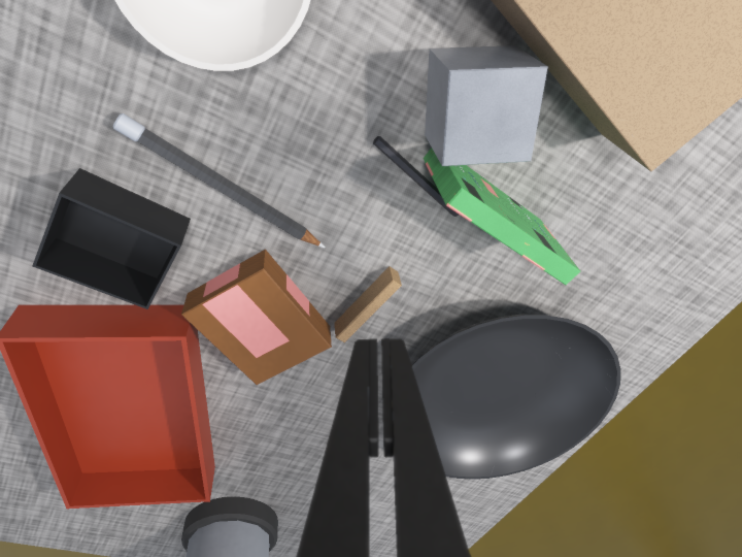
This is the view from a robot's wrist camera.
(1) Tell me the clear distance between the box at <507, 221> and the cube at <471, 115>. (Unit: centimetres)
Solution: roughly 0.5cm
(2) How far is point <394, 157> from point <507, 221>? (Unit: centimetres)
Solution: roughly 8.0cm
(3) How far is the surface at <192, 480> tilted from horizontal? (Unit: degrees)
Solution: roughly 90°
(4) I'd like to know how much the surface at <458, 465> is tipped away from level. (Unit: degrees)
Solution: roughly 51°
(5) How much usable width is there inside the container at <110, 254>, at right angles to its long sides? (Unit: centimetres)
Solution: roughly 5.0cm
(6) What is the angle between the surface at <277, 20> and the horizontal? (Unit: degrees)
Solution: roughly 56°
